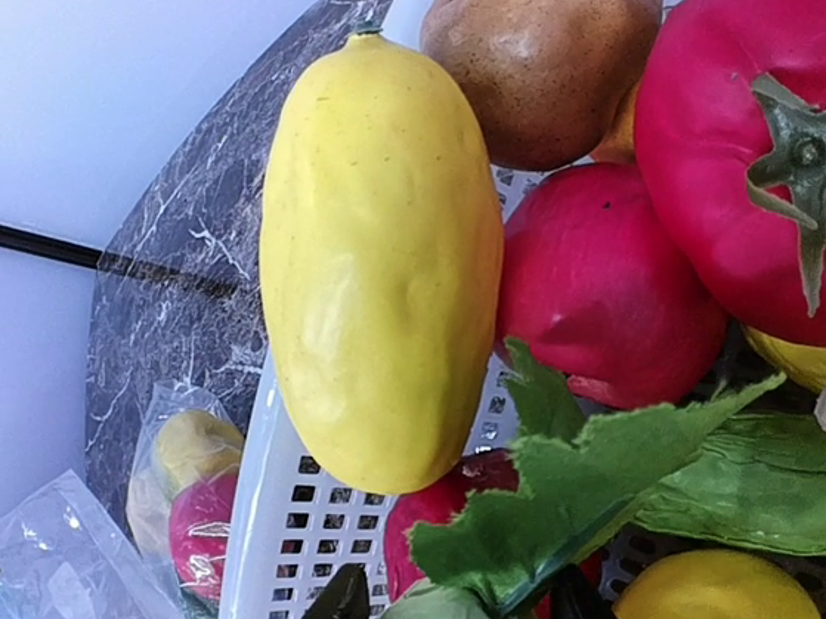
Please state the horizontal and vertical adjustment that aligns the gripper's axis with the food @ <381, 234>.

15 millimeters left, then 64 millimeters up.

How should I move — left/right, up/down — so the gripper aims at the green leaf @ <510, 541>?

8 millimeters right, then 23 millimeters up.

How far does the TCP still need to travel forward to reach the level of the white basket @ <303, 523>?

54 millimeters.

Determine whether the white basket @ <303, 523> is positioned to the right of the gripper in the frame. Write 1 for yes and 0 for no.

0

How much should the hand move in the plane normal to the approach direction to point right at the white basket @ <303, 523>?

54 millimeters left, then 41 millimeters down.

